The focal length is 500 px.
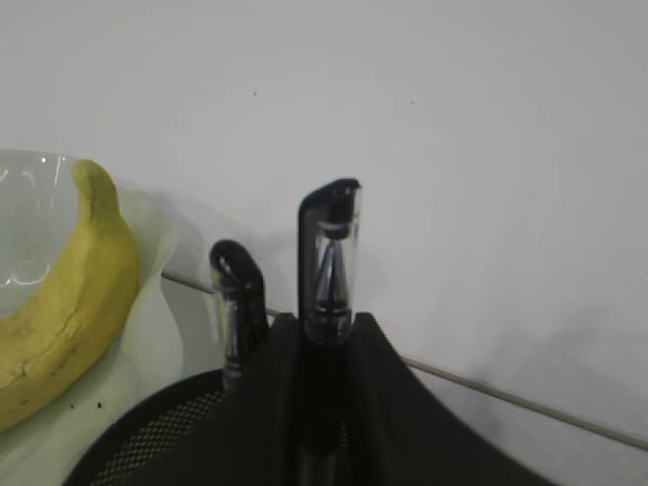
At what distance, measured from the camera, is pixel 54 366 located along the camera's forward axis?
8.39 inches

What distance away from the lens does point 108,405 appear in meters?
0.23

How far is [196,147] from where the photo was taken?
1.136 ft

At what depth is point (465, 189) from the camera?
31.2 centimetres

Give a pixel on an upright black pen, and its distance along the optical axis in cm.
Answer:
(330, 266), 10.8 cm

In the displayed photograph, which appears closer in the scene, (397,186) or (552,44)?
(397,186)

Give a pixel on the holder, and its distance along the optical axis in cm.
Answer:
[133, 448], 13.5 cm

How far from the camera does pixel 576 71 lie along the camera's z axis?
389 mm

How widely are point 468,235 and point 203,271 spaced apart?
0.15 metres

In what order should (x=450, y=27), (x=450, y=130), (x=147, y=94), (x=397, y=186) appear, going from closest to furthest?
(x=397, y=186) → (x=450, y=130) → (x=147, y=94) → (x=450, y=27)

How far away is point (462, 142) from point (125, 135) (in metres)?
0.24

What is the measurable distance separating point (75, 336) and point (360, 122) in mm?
230

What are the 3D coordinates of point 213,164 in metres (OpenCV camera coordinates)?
(-0.076, -0.040, 0.335)

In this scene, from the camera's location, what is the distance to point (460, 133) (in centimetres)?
34.7

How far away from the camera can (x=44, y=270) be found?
26.7cm

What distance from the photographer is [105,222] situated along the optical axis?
0.688 ft

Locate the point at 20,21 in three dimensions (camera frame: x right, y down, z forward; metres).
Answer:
(-0.286, -0.189, 0.469)

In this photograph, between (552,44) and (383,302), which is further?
(552,44)

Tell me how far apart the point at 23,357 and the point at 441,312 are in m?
0.19
